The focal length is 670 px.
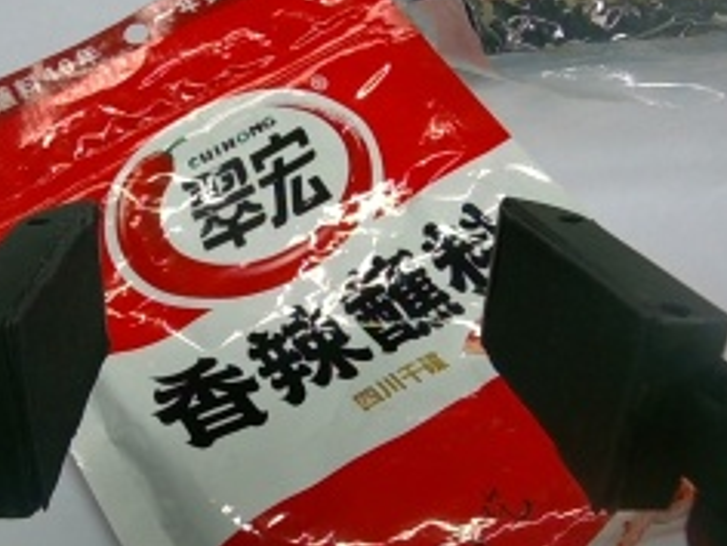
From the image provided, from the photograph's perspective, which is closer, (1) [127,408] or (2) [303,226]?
(1) [127,408]

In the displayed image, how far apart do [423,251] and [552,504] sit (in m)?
0.07

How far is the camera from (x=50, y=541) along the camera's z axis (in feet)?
0.47

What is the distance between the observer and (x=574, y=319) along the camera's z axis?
0.306 ft

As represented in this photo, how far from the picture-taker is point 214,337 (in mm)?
171

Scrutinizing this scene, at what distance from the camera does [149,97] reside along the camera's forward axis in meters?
0.20

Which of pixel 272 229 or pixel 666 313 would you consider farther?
pixel 272 229

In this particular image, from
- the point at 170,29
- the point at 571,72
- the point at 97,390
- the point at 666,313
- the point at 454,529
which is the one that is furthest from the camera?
the point at 571,72

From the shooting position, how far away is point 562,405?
97mm

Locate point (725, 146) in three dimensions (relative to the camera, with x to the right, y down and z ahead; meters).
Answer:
(0.122, -0.043, 0.251)

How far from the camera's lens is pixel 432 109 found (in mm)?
213

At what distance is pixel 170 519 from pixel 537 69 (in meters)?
0.19

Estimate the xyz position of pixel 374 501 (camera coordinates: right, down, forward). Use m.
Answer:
(0.002, 0.047, 0.141)

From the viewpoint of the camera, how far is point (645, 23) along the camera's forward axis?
0.891 feet

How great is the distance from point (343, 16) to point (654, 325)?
16.9 centimetres

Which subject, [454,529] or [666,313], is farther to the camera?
[454,529]

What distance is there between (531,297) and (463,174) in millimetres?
108

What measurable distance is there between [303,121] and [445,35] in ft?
0.23

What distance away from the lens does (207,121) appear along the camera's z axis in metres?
0.20

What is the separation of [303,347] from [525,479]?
60 millimetres

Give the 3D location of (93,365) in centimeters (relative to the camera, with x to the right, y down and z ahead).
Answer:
(-4.1, 1.4, 9.6)

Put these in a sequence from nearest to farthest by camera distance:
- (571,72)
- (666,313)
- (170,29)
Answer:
(666,313)
(170,29)
(571,72)

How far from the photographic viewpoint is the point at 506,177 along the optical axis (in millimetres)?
206
